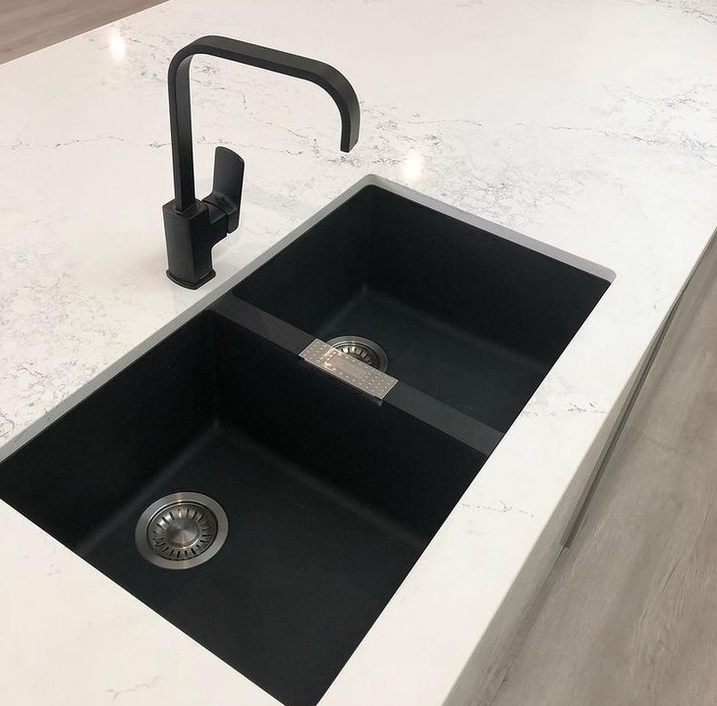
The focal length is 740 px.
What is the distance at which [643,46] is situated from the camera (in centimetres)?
162

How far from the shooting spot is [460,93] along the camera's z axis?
4.59 ft

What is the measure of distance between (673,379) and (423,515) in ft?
5.02

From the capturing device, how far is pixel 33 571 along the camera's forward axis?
2.18 ft

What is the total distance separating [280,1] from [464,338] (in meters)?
0.87

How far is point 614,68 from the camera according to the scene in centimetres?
154

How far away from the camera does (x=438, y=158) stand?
1.24 m

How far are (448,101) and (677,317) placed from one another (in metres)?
1.06

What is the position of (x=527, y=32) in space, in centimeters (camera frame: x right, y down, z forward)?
(37, -69, 161)

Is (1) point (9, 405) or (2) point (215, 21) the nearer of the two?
(1) point (9, 405)

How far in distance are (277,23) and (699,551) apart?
1585 millimetres

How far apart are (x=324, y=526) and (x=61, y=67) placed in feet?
3.11

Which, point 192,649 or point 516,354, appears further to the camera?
point 516,354

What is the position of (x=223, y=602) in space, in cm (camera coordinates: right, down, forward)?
(-17, 31, 94)

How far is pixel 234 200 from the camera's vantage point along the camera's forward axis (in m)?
0.94

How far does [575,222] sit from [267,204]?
0.47 meters

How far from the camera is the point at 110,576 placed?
0.95 m

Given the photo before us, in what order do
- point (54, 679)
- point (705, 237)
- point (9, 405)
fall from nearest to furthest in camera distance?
point (54, 679), point (9, 405), point (705, 237)

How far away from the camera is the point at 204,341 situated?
1005mm

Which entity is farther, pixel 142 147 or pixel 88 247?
pixel 142 147

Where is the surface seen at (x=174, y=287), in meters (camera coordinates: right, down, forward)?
(-0.24, -0.09, 0.97)

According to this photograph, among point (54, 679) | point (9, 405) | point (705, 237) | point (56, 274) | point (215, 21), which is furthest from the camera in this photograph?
point (215, 21)

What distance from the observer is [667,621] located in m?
1.72
